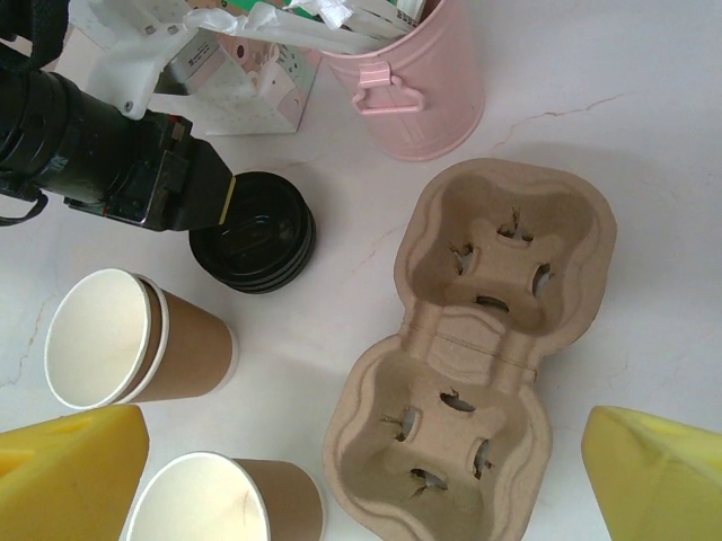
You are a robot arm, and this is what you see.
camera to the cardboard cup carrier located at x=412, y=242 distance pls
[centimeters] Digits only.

26

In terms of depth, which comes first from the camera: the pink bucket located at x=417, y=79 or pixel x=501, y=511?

pixel x=501, y=511

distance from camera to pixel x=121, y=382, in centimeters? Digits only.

25

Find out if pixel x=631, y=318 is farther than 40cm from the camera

no

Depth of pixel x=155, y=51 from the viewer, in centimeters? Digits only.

25

